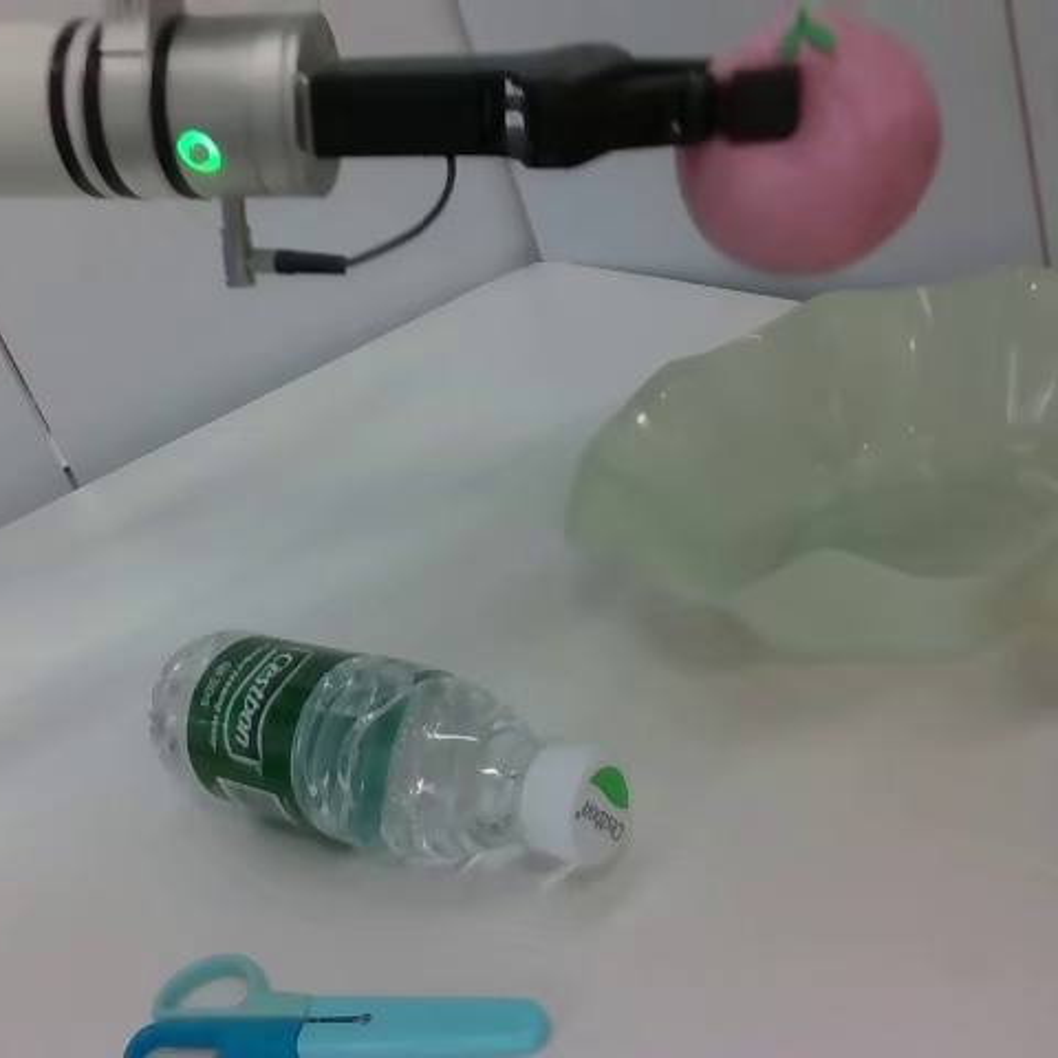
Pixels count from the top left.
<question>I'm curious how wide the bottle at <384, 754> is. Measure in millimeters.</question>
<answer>About 58 mm</answer>
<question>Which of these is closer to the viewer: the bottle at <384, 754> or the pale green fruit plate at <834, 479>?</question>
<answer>The bottle</answer>
